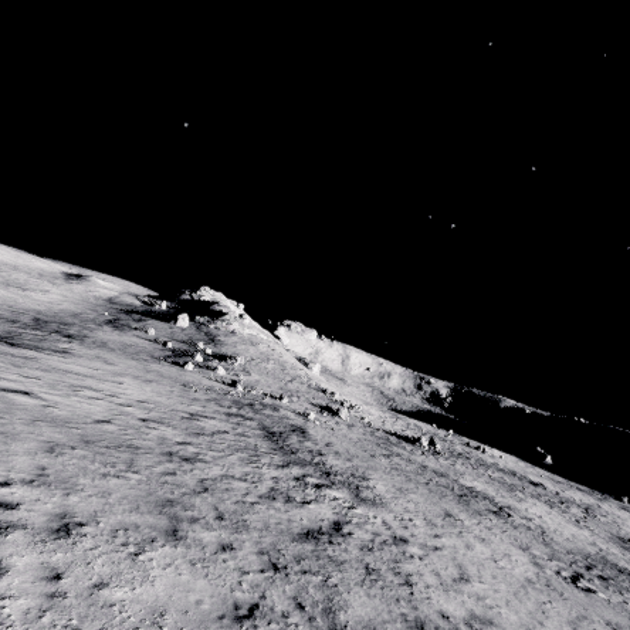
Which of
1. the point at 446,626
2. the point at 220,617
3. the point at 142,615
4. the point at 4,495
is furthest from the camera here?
the point at 446,626

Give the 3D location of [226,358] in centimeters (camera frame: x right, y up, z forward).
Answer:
(-1483, -732, 7579)

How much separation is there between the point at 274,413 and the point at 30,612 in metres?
35.9

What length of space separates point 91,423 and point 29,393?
2668 mm

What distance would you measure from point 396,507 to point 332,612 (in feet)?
42.3

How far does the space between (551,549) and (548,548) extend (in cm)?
14

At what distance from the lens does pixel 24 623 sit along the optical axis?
4878mm

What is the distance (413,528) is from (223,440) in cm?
888

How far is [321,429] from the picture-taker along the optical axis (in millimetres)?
41397

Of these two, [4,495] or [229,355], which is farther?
[229,355]

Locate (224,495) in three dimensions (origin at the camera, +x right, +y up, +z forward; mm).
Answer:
(-2524, -5071, 12796)

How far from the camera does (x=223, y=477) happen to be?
576 inches

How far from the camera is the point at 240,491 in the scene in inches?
544

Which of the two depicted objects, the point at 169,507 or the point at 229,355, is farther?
the point at 229,355

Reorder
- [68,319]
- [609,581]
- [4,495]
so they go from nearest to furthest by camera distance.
[4,495]
[609,581]
[68,319]

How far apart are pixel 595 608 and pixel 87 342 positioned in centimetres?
4574

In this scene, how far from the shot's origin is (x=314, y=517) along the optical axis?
14.2 metres

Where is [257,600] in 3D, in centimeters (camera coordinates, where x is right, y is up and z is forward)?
(-96, -475, 764)

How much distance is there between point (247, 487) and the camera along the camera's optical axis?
47.9 feet

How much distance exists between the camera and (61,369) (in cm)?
2402

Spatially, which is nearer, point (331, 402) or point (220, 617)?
point (220, 617)

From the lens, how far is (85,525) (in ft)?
25.3

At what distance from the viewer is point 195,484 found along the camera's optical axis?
12777 mm
